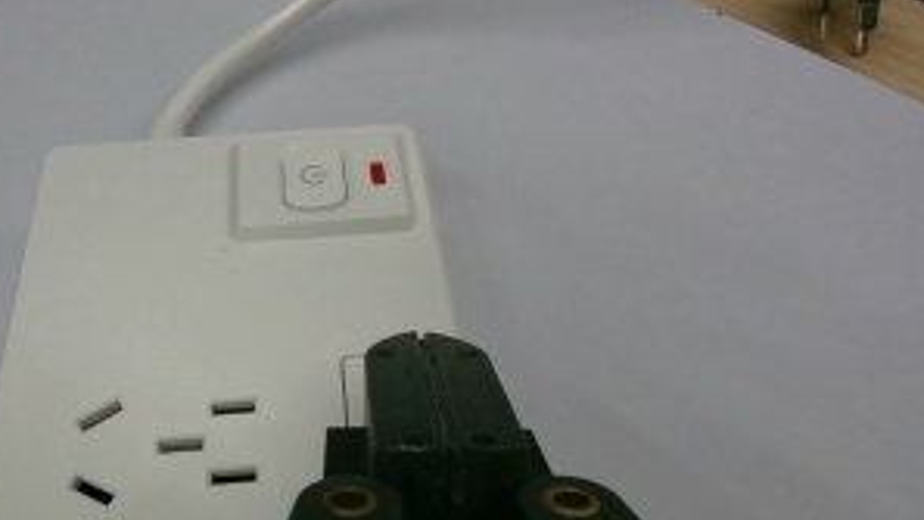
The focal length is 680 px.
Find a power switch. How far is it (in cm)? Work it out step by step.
Pixel: (312, 166)
Opposite edges: (284, 180), (343, 180)
Size in the image = 343 - 284 = 59 px
True size ≈ 1.2 cm
Depth = focal length · true size / size in the image = 680 · 1.2 / 59 = 13.8 cm
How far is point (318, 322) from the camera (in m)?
0.127
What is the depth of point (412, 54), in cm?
20.7
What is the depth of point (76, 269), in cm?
13.4
